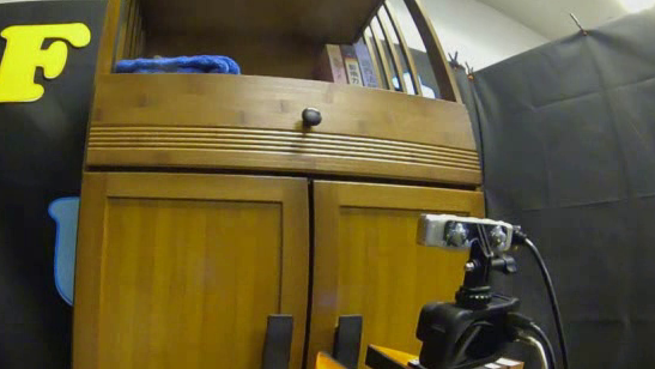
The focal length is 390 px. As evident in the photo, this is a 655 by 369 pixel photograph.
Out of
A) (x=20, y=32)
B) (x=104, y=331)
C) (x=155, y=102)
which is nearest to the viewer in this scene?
(x=104, y=331)

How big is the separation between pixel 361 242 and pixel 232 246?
0.168m

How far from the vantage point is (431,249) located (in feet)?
1.758

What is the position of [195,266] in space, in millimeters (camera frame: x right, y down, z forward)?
(-150, 109, 416)

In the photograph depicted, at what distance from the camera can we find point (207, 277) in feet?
1.373

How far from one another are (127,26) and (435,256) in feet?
2.357

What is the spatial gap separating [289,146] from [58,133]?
26.27 inches

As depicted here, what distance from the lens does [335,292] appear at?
472mm

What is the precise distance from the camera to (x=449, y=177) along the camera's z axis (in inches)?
22.23

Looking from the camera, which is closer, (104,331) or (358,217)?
(104,331)

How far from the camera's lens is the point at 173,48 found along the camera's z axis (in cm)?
92.7

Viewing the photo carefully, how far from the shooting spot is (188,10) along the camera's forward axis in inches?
33.59

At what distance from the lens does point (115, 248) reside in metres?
0.386

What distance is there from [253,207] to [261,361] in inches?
8.41

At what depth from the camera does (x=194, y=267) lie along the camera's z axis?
416mm

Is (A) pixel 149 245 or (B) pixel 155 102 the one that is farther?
(B) pixel 155 102

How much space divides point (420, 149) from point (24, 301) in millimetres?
900

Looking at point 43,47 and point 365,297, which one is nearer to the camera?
point 365,297

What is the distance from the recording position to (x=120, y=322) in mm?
366

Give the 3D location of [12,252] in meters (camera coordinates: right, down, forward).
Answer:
(-0.712, 0.173, 0.648)

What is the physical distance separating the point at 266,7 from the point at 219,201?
2.291 ft

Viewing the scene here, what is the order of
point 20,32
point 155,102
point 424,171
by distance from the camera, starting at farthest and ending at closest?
point 20,32, point 424,171, point 155,102

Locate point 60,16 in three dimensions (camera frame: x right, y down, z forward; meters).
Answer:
(-0.723, -0.625, 0.858)
